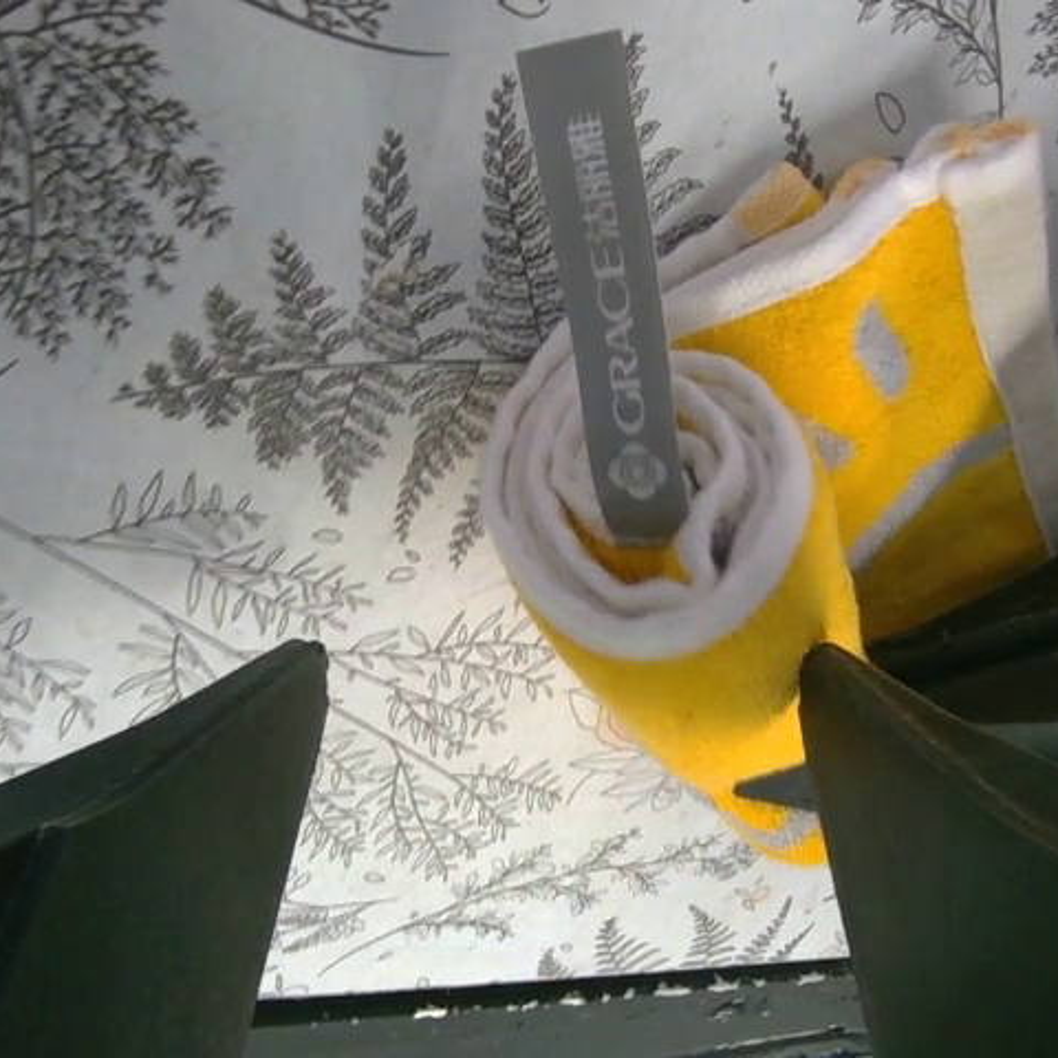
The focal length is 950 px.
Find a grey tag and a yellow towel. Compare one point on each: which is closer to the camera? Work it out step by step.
Grey tag: at (576, 93), depth ≈ 11.6 cm
Yellow towel: at (880, 446), depth ≈ 17.0 cm
Depths: 11.6 < 17.0
Closer: grey tag
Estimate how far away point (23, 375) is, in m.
0.13
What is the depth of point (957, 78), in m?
0.16
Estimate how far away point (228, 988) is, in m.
0.11
